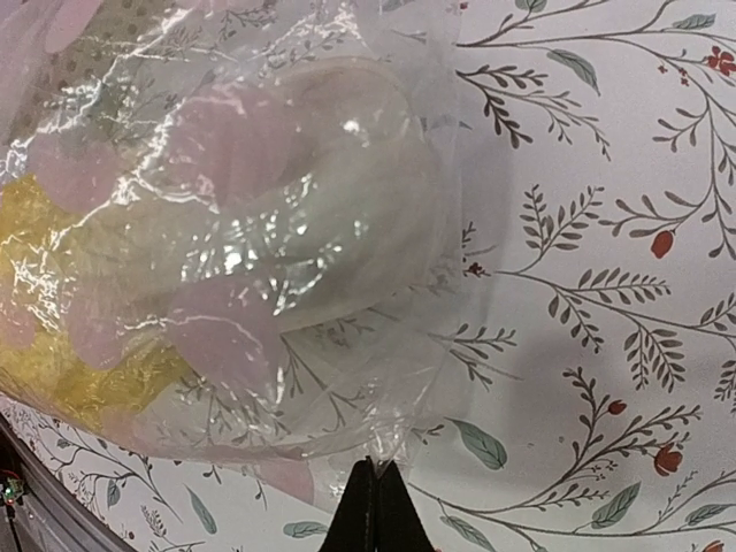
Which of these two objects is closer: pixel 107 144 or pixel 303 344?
pixel 303 344

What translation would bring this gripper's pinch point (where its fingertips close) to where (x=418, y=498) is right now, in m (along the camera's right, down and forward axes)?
(0.018, 0.036, 0.043)

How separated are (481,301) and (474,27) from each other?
0.12m

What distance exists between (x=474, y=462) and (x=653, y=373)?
74 mm

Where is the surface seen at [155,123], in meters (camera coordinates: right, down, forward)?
(-0.130, -0.091, 0.202)

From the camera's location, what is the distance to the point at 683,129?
0.11m

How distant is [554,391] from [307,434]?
100mm

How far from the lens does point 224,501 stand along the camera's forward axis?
169 mm

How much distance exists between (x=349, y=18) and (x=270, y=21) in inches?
2.00

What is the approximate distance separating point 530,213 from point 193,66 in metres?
0.21

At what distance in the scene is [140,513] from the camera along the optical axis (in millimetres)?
194

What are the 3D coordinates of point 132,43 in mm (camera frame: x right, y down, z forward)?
(-175, -171, 218)

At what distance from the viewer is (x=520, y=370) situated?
12.9 centimetres

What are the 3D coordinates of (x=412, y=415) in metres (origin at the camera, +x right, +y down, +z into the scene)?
(0.016, 0.054, 0.142)

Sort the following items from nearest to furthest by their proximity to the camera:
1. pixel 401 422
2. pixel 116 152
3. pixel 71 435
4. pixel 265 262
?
pixel 401 422 → pixel 265 262 → pixel 116 152 → pixel 71 435

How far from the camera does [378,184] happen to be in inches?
5.90

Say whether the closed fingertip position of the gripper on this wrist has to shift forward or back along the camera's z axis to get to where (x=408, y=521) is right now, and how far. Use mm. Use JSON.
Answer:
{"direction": "back", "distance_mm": 29}

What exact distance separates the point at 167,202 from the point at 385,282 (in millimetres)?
126

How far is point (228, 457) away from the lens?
166 mm

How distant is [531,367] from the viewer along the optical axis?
0.13m

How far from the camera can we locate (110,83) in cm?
22.0

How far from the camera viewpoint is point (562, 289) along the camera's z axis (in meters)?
0.13

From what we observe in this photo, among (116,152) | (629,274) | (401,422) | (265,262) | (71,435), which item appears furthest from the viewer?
(71,435)

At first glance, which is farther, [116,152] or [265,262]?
[116,152]

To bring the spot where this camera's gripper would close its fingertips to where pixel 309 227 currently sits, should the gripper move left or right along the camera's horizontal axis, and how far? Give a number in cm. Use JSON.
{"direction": "left", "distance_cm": 2.6}

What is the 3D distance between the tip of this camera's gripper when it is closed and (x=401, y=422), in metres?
0.05

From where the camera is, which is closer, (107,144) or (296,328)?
(296,328)
